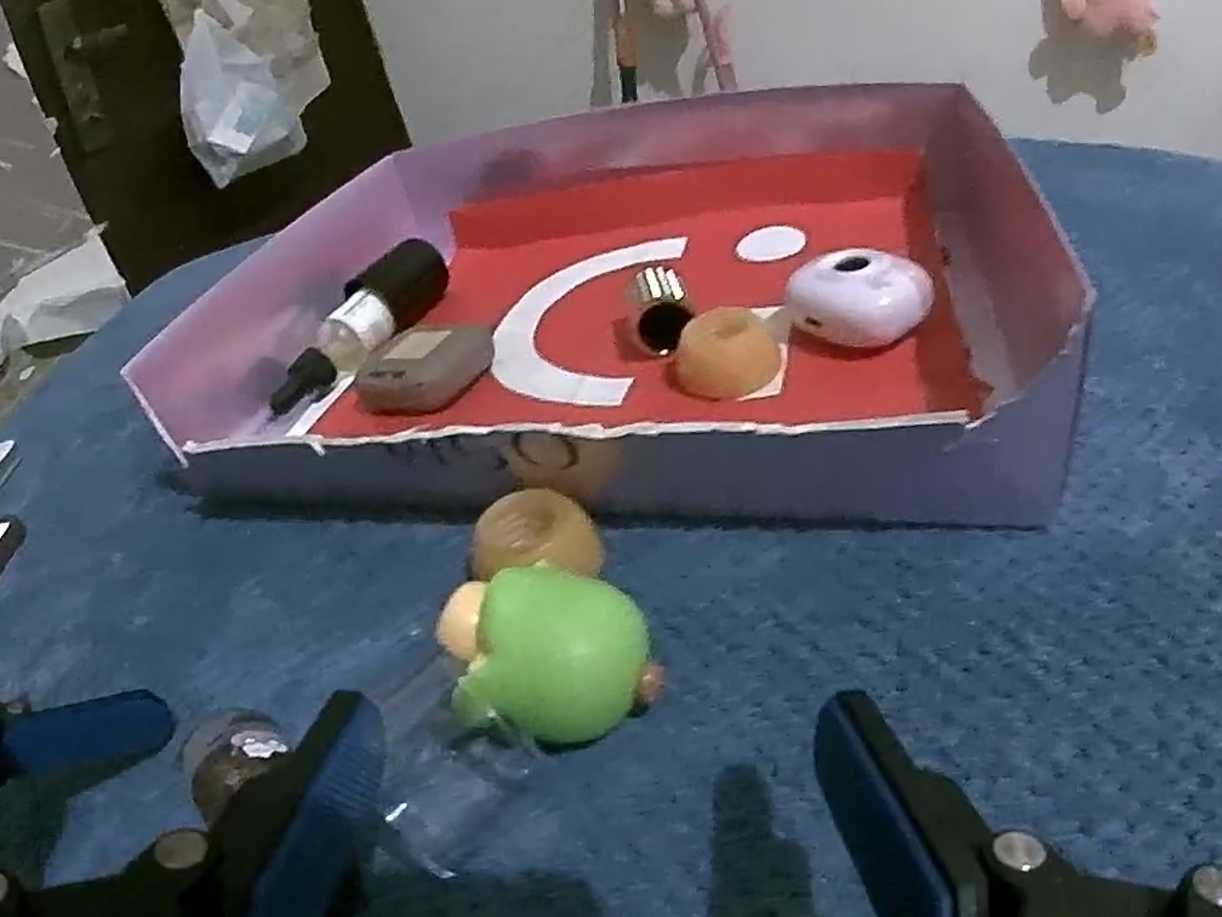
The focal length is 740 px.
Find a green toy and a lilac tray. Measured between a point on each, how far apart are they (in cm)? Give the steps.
Green toy: at (564, 666), depth ≈ 14.9 cm
Lilac tray: at (1021, 294), depth ≈ 20.0 cm
Difference in the image plane ≈ 17.3 cm
Depth difference = 20.0 - 14.9 = 5.1 cm
Distance = sqrt(difference in the image plane^2 + depth difference^2) = sqrt(17.3^2 + 5.1^2) = 18.0 cm
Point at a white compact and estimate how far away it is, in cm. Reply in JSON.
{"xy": [867, 300], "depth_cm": 22.8}
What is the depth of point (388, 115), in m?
1.41
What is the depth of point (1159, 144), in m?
0.95
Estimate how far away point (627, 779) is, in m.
0.15
